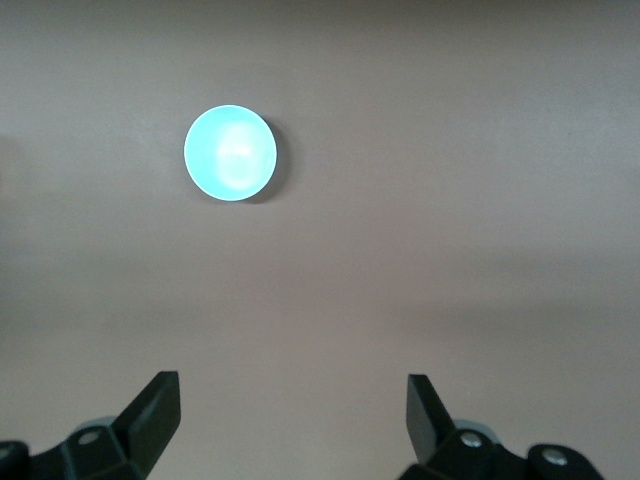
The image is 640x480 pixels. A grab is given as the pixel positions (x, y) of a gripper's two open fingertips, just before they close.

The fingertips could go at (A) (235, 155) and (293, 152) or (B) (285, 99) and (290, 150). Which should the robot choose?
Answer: A

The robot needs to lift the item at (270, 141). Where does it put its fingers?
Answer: [[236, 153], [246, 102]]

